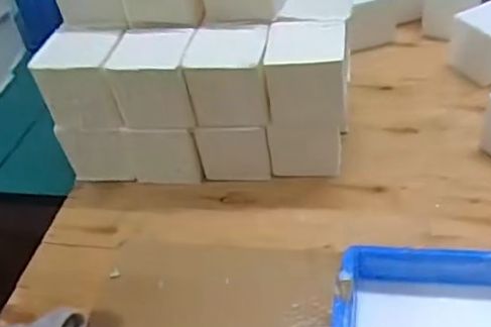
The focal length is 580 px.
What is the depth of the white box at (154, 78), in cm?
54.8
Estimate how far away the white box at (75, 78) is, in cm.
56.1
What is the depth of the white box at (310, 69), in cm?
53.2
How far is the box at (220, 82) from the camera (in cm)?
54.1
